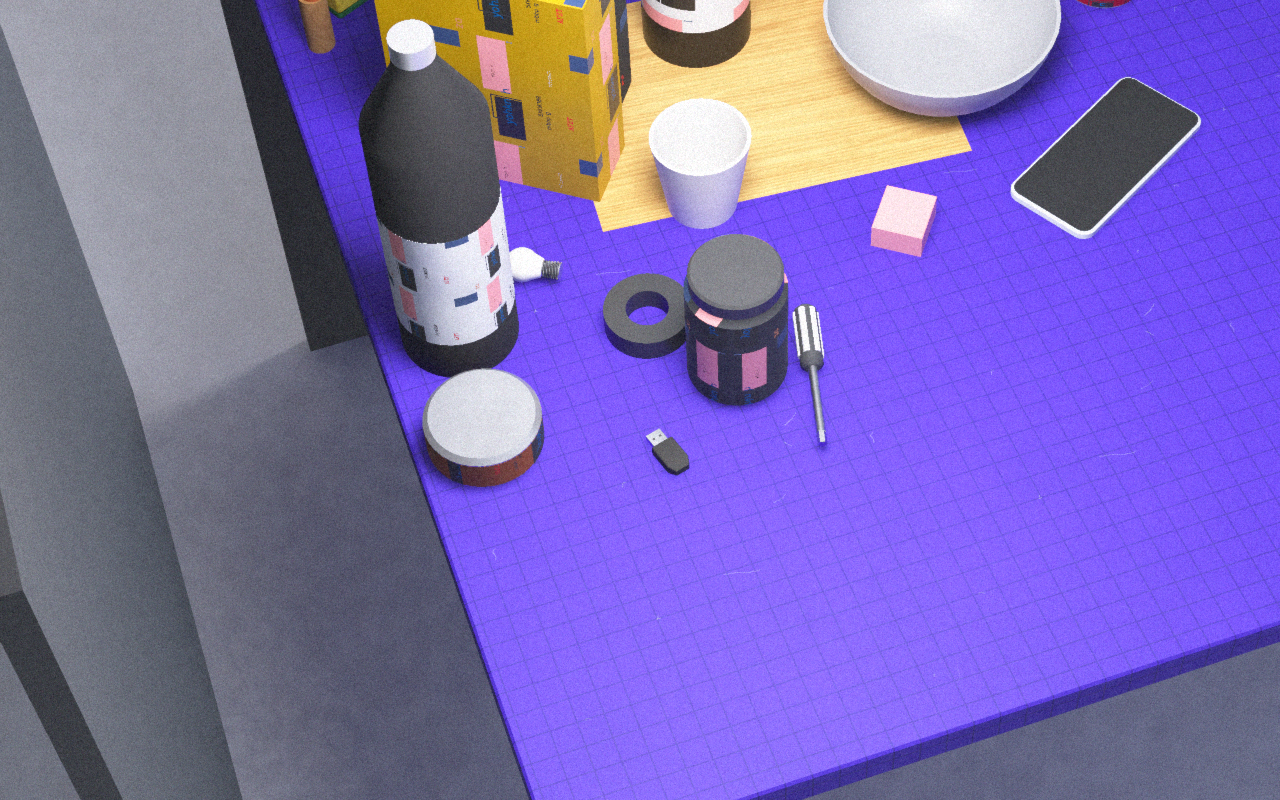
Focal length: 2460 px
### What depth does the camera see the spot at 891,11 at? No need to be exact.
2.0 m from the camera.

### how far away is the bottle at 439,208 from the cup at 702,150
No need to be exact.
Straight line: 0.3 m.

### Is the cup at 702,150 out past 0.83 m from the camera?
yes

### At what distance from the camera does the spot at 490,355 appear? No need to be exact.
Around 1.8 m.

### Which sits in front relative to the camera, the jar at 736,319 or the spot at 1188,791?
The jar at 736,319, by the look of it.

